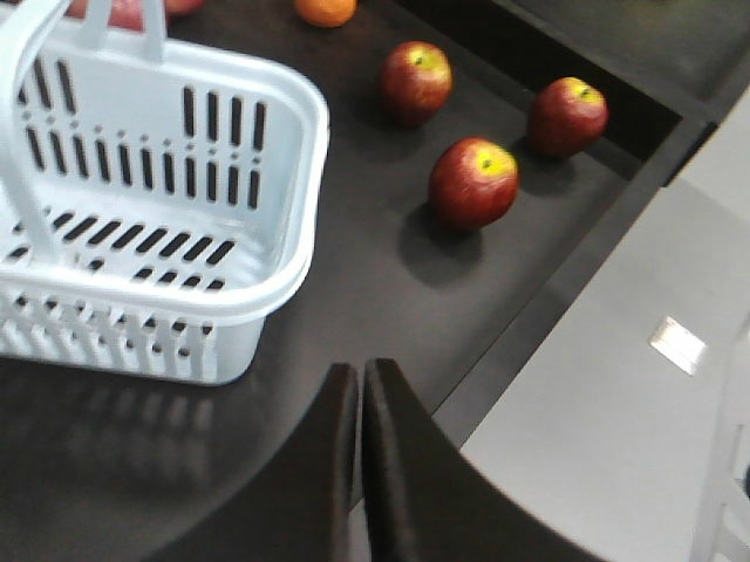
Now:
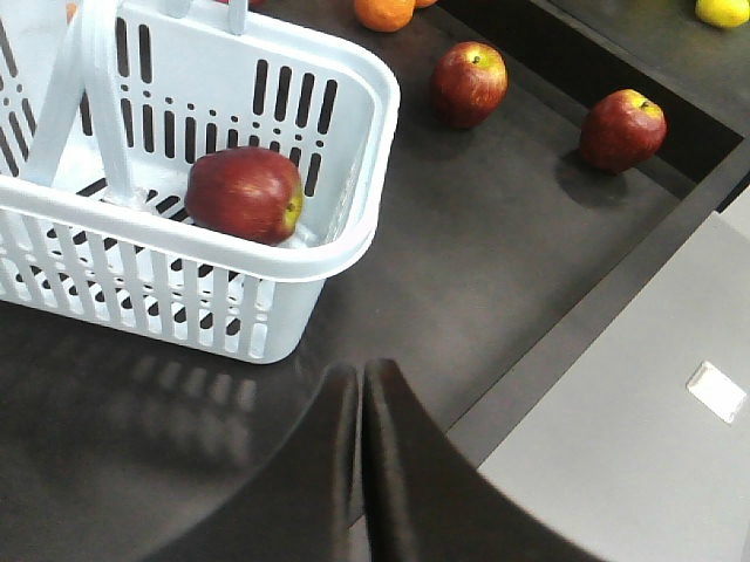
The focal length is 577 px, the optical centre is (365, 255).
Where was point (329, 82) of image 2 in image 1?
[258, 104]
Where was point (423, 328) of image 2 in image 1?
[376, 332]
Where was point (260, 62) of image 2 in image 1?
[185, 89]
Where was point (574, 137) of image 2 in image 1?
[522, 125]
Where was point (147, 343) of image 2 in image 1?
[98, 375]
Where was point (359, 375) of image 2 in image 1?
on the gripper
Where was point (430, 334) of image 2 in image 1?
[383, 337]
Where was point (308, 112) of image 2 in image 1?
[241, 133]
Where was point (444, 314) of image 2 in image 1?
[396, 316]
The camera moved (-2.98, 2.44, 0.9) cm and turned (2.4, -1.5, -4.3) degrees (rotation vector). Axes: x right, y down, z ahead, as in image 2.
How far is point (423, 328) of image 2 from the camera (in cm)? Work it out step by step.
Match in image 1: (376, 332)
Lens distortion: small
Corrected for the turn = (376, 332) rotated by (-2.4, 1.5, 4.3) degrees = (384, 358)
Disparity in x = 384 - 423 = -39 px
Pixels from centre = 384 - 365 = 19 px
Depth = (focal length * move right - pixels from centre * move ahead) / disparity = (577 * (-2.98) - 19 * 0.9) / (-39) = (-1719.46 - 17.1) / (-39) = -1736.56 / (-39) = 44.5 cm
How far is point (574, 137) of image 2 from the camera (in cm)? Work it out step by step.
Match in image 1: (522, 125)
Lens distortion: small
Corrected for the turn = (522, 125) rotated by (-2.4, 1.5, 4.3) degrees = (545, 162)
Disparity in x = 545 - 574 = -29 px
Pixels from centre = 545 - 365 = 180 px
Depth = (focal length * move right - pixels from centre * move ahead) / disparity = (577 * (-2.98) - 180 * 0.9) / (-29) = (-1719.46 - 162) / (-29) = -1881.46 / (-29) = 64.9 cm
